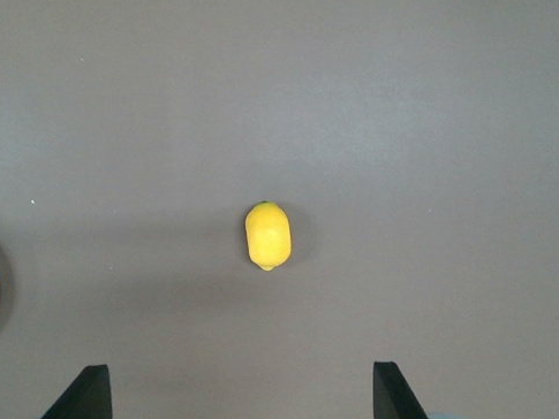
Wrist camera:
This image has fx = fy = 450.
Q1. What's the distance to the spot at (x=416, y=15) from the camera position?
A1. 0.598 m from the camera.

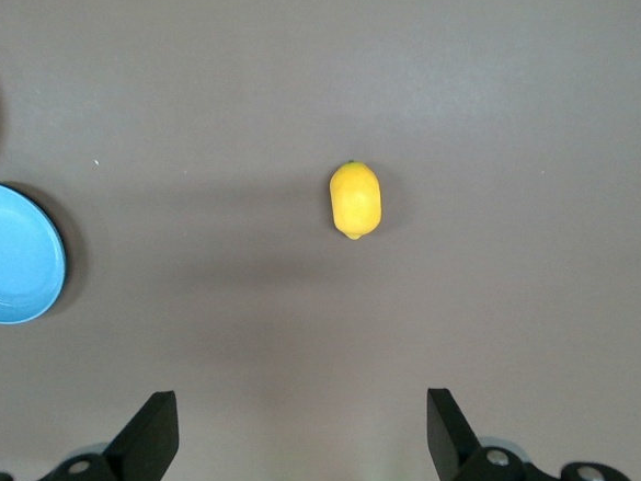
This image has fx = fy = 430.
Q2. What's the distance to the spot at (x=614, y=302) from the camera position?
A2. 0.534 m from the camera.

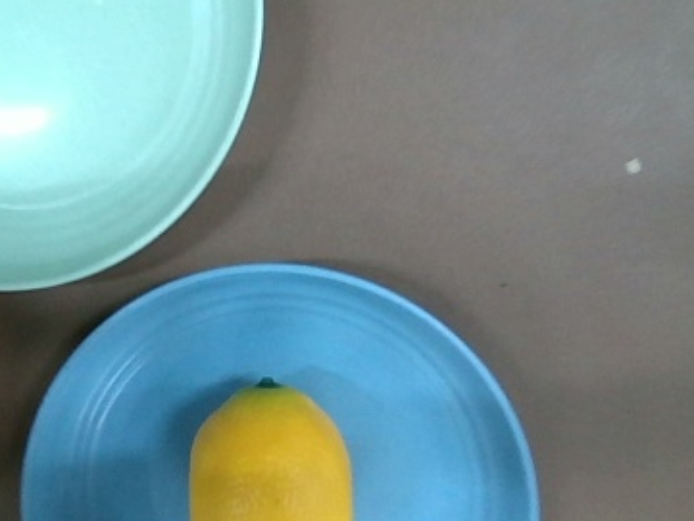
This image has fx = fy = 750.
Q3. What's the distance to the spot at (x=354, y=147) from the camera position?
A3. 0.285 m from the camera.

